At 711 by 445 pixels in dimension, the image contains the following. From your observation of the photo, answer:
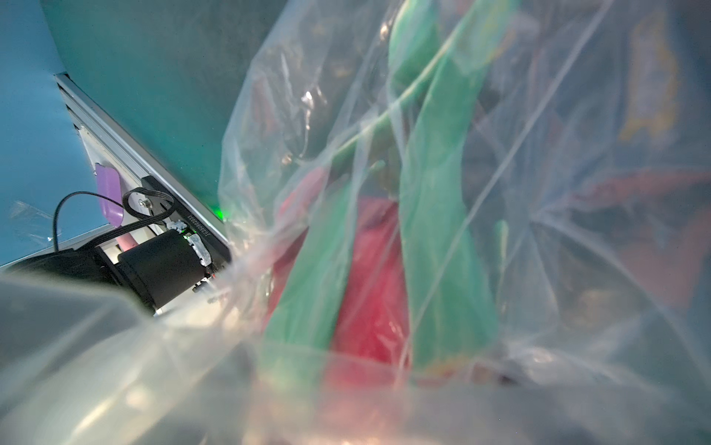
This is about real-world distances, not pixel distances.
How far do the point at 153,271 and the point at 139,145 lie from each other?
0.132 metres

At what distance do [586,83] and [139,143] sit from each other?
0.358 meters

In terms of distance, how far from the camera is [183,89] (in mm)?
181

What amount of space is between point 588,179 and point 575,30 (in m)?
0.039

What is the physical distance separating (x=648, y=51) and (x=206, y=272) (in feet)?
1.055

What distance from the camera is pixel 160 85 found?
0.640 ft

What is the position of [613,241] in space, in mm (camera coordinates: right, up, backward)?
(84, -9, -81)

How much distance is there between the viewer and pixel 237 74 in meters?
0.144

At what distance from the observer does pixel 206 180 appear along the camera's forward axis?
218 millimetres

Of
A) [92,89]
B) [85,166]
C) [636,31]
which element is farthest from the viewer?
[85,166]

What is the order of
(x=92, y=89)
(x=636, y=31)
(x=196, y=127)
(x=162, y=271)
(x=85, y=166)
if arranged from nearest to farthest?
(x=636, y=31)
(x=196, y=127)
(x=162, y=271)
(x=92, y=89)
(x=85, y=166)

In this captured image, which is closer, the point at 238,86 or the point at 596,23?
the point at 596,23

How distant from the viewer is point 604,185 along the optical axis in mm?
75

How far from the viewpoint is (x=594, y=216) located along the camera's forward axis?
80mm

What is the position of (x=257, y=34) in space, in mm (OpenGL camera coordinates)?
(-49, 84, -125)

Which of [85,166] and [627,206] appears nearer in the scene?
[627,206]

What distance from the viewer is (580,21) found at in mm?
65

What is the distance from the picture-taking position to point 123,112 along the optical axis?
0.255 metres

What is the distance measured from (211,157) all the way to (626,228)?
23.7cm

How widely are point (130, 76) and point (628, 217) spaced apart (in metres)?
0.330

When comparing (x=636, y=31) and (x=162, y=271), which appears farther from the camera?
(x=162, y=271)

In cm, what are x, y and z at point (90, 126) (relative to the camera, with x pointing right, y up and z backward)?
(-33.9, 10.3, -31.8)

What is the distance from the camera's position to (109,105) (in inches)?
10.56
